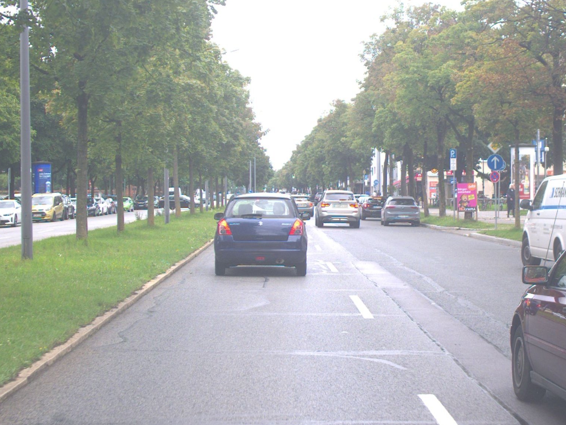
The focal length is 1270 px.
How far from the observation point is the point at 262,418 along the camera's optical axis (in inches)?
337

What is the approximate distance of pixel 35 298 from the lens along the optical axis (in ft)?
50.2

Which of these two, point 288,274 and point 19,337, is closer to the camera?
point 19,337

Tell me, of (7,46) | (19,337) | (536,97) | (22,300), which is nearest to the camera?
(19,337)

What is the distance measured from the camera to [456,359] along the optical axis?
11725 mm

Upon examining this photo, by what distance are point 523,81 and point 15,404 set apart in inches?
1120

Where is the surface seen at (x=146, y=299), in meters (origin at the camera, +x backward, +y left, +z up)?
(-17.08, 1.83, -1.15)

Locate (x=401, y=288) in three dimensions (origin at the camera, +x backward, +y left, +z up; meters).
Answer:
(-20.38, -1.91, -1.22)

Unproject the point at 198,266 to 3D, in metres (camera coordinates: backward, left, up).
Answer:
(-25.80, 1.72, -1.10)

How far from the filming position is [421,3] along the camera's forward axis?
252ft

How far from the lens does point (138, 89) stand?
30.3 m

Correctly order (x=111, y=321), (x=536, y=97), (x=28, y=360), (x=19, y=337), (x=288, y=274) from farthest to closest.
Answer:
(x=536, y=97) → (x=288, y=274) → (x=111, y=321) → (x=19, y=337) → (x=28, y=360)

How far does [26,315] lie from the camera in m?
13.5

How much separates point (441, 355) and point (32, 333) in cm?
382

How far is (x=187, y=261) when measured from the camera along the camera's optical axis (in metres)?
25.3

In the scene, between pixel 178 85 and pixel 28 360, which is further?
pixel 178 85

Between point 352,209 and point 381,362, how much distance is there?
1718 inches

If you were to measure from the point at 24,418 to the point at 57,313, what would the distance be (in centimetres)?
528

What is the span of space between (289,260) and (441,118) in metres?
41.6

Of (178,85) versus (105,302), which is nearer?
(105,302)

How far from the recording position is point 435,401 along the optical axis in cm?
928

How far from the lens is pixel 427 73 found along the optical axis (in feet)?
178

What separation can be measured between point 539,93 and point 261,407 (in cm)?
2912
